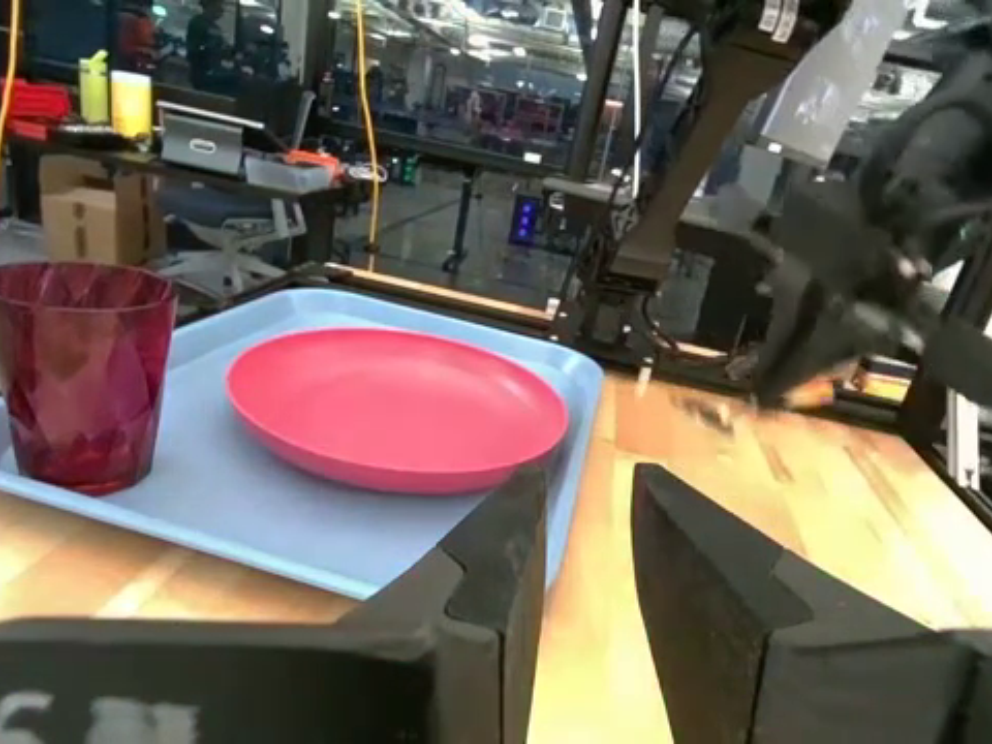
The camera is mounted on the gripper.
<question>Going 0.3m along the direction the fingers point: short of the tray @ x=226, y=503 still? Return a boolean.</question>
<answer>false</answer>
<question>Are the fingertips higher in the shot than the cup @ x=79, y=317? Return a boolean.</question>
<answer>false</answer>
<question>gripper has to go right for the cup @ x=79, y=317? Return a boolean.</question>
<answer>false</answer>
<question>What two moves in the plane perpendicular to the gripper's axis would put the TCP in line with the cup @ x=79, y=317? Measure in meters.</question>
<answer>left: 0.235 and down: 0.030</answer>
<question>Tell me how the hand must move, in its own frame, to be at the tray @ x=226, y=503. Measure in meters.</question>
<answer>left: 0.190, down: 0.151 and forward: 0.253</answer>
